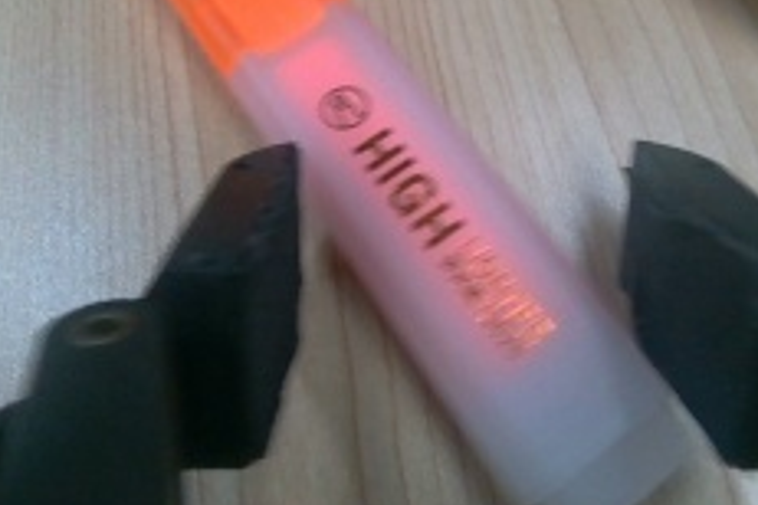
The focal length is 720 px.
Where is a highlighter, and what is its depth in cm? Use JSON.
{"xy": [546, 385], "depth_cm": 9.3}
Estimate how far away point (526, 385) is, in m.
0.093
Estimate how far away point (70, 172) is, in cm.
11.7
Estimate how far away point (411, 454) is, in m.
0.099
